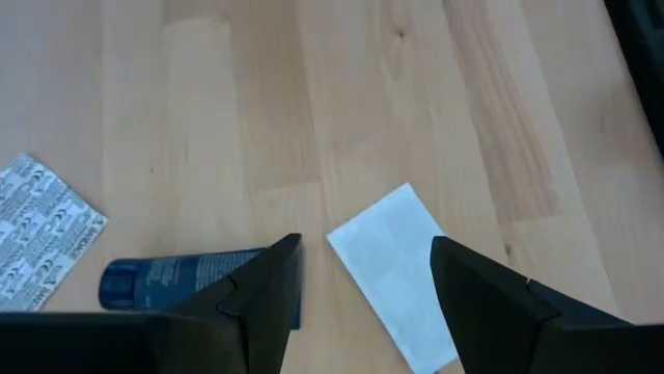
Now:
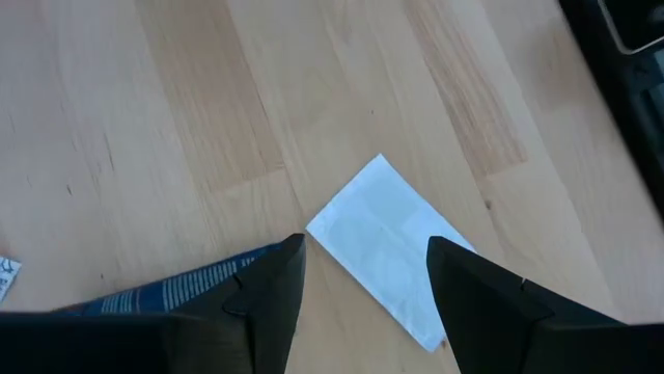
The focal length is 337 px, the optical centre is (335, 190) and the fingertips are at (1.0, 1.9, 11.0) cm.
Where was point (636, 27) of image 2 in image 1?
out of view
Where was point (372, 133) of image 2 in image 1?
[405, 163]
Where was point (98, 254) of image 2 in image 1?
[161, 223]
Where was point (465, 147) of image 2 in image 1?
[494, 190]
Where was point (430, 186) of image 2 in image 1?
[451, 221]
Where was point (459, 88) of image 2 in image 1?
[498, 134]
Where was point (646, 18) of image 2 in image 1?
out of view
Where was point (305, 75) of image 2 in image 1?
[354, 105]
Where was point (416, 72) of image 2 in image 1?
[458, 114]
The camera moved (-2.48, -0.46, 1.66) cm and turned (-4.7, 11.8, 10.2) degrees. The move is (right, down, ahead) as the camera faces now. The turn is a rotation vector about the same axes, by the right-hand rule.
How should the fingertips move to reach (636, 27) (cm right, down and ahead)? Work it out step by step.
In image 1: out of view, so can't triangulate
Depth by eye ≈ 17.3 cm
Right of the camera ≈ 15.6 cm
Down from the camera ≈ -8.4 cm
From the fingertips = (right, down, depth) - fingertips = (15.6, -8.4, 17.3) - (1.0, 1.9, 11.0) = (14.6, -10.3, 6.3) cm
If I closed now, would that point be between the fingertips? no
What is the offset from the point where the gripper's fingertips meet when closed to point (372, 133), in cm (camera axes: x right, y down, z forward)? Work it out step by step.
In image 1: (405, 163)
Lens distortion: small
With the camera's turn undone = (405, 163) rotated by (4.7, -11.8, -10.2) degrees = (327, 130)
Parallax in x = 327 - 372 = -45 px
Pixels from centre = 327 - 335 = -8 px
Depth = (focal length * move right - pixels from centre * move ahead) / parallax = (337 * (-2.48) - (-8) * 1.66) / (-45) = (-835.76 - (-13.28)) / (-45) = -822.48 / (-45) = 18.3 cm
Right of the camera = (x - centre x) * depth / focal length = (372 - 335) * 18.3 / 337 = 2.0 cm
Down from the camera = (y - centre y) * depth / focal length = (133 - 190) * 18.3 / 337 = -3.1 cm
From the fingertips = (right, down, depth) - fingertips = (2.0, -3.1, 18.3) - (1.0, 1.9, 11.0) = (1.0, -5.0, 7.3) cm
If I closed now, would that point be between the fingertips? no
